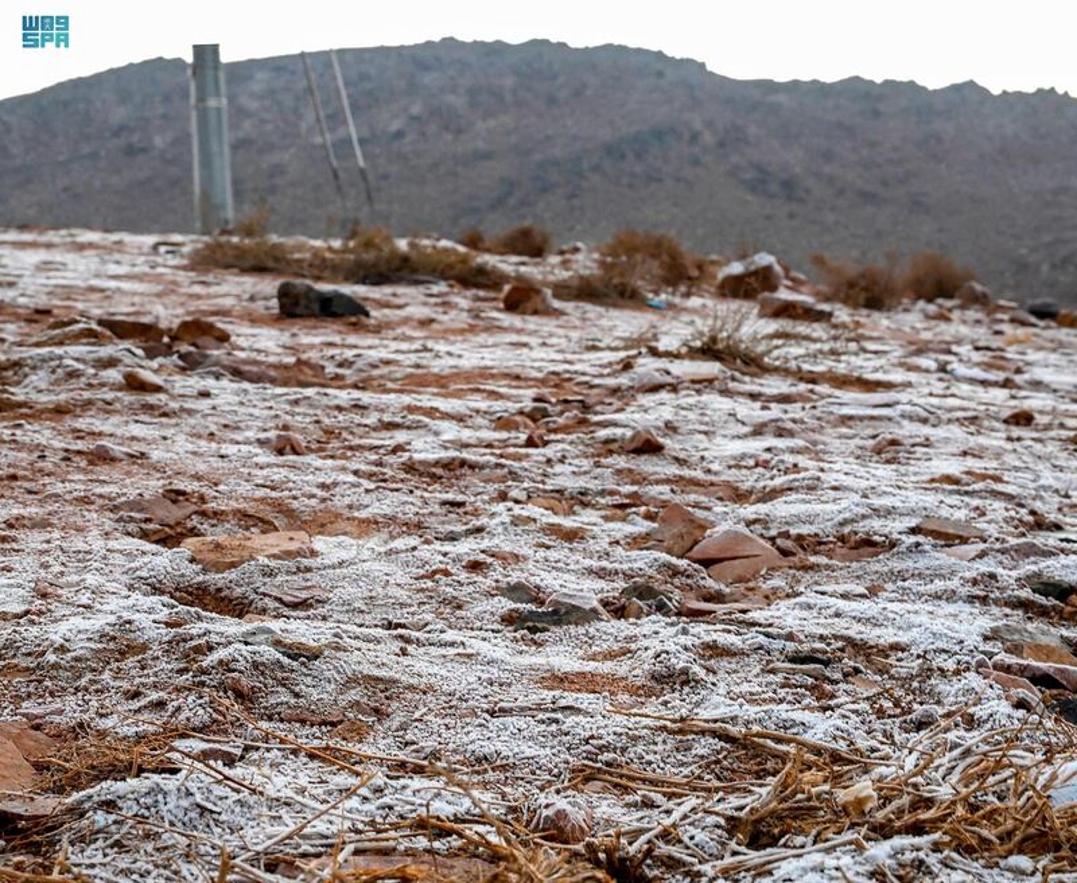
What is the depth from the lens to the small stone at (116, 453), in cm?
269.3
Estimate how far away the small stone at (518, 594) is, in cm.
193.8
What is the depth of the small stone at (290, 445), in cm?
288.5
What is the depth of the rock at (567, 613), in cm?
185.3
